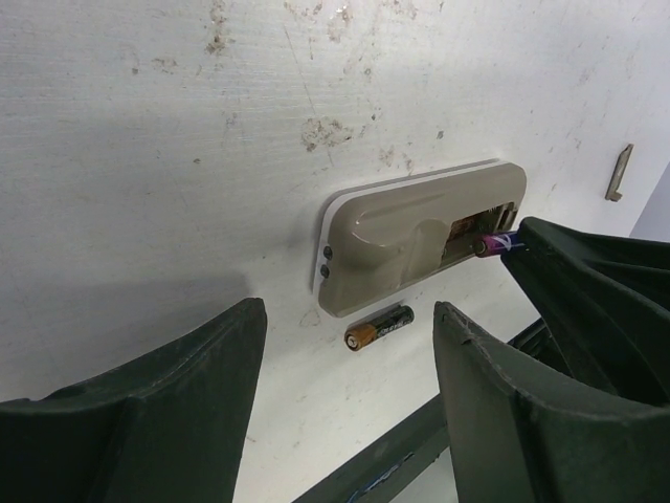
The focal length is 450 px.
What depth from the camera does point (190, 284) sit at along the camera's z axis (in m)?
0.140

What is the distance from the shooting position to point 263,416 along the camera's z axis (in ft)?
0.669

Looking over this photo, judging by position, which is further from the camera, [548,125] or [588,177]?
[588,177]

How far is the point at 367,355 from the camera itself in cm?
24.6

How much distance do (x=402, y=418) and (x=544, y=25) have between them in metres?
0.270

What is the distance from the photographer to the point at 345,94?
145 mm

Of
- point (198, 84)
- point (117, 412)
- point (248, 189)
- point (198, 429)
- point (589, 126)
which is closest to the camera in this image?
point (117, 412)

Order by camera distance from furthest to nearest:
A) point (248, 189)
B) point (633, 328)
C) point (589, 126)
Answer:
1. point (589, 126)
2. point (633, 328)
3. point (248, 189)

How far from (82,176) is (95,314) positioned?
3.9 centimetres

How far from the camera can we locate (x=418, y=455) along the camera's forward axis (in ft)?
1.335

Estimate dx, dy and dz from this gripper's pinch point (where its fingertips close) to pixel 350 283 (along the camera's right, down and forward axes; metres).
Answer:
(0.001, -0.007, 0.018)

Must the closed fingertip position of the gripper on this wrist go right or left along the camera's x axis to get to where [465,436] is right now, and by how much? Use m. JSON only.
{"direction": "right", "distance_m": 0.024}

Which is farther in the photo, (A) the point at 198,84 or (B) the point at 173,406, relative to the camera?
(A) the point at 198,84

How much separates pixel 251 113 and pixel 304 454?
0.638 ft

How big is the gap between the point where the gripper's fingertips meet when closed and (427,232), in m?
0.052

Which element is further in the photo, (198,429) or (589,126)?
(589,126)

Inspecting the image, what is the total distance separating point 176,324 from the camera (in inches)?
5.68

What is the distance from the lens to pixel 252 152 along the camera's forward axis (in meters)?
0.133

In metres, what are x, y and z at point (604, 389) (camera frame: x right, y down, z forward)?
(0.107, 0.054, 0.170)

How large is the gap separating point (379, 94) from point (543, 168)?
182 mm

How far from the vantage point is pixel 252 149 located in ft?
0.434

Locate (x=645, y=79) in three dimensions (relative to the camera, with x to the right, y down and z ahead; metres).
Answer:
(0.249, -0.138, 0.346)

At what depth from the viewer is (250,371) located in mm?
131

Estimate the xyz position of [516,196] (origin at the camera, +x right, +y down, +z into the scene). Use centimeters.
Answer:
(9.2, -2.8, 22.4)

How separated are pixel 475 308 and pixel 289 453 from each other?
0.169m

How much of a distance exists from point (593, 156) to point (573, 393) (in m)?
0.341

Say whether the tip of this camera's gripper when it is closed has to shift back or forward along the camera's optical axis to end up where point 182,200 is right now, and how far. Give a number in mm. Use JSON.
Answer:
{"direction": "back", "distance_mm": 24}
